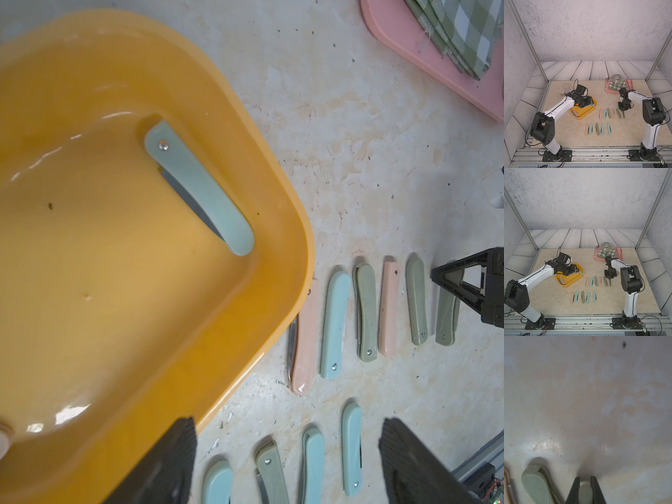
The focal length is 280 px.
Input: how far do the fingers have to go forward to get to the storage box at column 272, row 204
Output: around 11.6cm
Input: Identify whether the end effector should move up or down in the wrist image to point at the storage box at column 272, row 204.
Output: up
Input: For the storage box at column 272, row 204, what's the left/right correction for the gripper?
Output: left: 0.3cm
